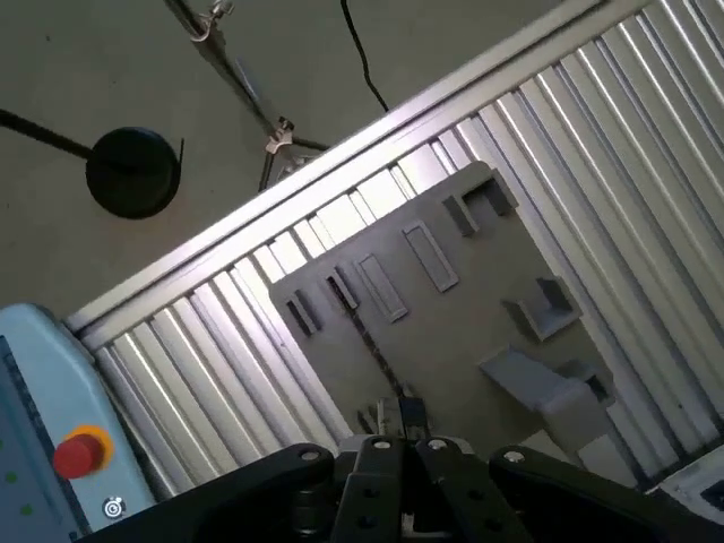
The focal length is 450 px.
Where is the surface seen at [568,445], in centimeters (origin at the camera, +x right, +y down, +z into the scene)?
(10.5, 8.6, 22.7)

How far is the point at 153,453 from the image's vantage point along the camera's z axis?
37.0cm

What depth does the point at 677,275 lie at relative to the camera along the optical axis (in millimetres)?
366

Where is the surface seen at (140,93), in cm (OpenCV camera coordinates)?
(-57.8, -47.6, 115.4)

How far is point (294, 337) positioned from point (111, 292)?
15.6cm

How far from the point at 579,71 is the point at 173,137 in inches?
41.71

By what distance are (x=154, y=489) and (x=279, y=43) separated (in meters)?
1.10

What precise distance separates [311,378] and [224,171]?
0.93 meters

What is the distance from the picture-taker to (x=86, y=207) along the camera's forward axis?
117.7cm

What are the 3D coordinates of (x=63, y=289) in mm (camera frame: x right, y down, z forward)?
(-805, 34, 1192)

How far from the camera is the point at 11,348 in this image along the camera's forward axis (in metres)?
0.34

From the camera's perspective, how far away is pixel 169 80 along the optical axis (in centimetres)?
115.2

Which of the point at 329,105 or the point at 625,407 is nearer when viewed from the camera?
the point at 625,407

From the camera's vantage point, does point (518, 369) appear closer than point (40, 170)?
Yes

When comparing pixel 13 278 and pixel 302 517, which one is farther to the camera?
pixel 13 278

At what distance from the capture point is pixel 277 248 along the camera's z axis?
370 mm

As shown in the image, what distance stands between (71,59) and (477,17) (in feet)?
3.49

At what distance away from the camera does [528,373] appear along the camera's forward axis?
11.36 inches

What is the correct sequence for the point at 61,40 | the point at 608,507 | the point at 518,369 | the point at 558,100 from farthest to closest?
the point at 61,40
the point at 558,100
the point at 518,369
the point at 608,507

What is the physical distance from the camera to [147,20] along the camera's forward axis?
1.15 m

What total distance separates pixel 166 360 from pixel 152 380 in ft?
0.07

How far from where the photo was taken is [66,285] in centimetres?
119.1

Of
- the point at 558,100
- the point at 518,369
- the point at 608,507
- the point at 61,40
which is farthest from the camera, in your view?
the point at 61,40
